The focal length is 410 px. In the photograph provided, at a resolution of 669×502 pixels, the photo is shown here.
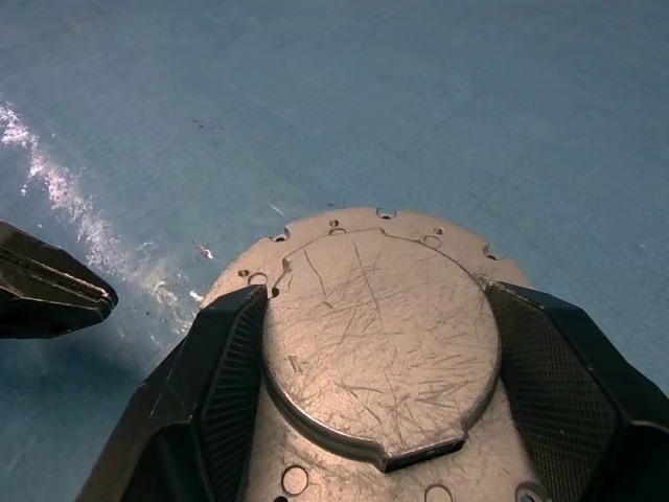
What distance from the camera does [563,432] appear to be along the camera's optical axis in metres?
0.070

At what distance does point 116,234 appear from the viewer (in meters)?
0.188

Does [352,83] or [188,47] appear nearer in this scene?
[352,83]

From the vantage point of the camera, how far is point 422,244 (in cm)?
11.9

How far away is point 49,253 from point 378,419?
100mm

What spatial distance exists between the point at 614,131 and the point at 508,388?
186 millimetres

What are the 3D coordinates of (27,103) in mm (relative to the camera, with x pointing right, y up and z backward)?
(-193, 93, -260)

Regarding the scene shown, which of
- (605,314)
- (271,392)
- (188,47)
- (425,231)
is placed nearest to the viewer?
(271,392)

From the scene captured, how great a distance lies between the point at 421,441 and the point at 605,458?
29 millimetres

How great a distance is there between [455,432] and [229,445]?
42 millimetres

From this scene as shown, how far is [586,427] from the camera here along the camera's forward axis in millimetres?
65

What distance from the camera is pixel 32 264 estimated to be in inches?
4.37

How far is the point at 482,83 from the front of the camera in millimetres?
243

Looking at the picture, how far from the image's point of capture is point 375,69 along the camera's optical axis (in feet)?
0.846

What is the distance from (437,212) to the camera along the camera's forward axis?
0.186m

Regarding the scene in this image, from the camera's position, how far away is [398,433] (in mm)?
78

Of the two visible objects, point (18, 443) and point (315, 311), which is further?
point (18, 443)

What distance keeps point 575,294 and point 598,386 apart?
0.105m

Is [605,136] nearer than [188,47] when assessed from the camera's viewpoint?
Yes

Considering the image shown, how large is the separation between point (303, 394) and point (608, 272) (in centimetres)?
13.8

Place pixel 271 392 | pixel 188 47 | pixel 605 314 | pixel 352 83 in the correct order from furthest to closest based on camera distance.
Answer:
1. pixel 188 47
2. pixel 352 83
3. pixel 605 314
4. pixel 271 392

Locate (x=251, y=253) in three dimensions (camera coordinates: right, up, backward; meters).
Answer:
(-0.023, -0.001, -0.120)

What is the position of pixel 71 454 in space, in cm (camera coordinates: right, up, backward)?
(-8.3, -6.6, -13.1)
